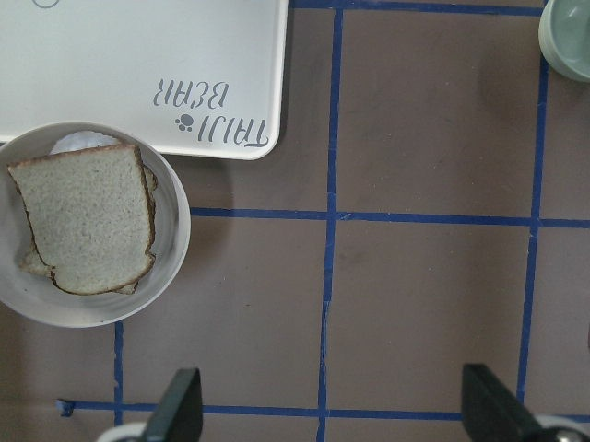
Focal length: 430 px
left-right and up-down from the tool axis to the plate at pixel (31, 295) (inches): 10.8 to the left, 1.5 down
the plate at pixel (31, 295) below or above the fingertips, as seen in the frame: above
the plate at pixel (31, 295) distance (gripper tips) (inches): 15.0
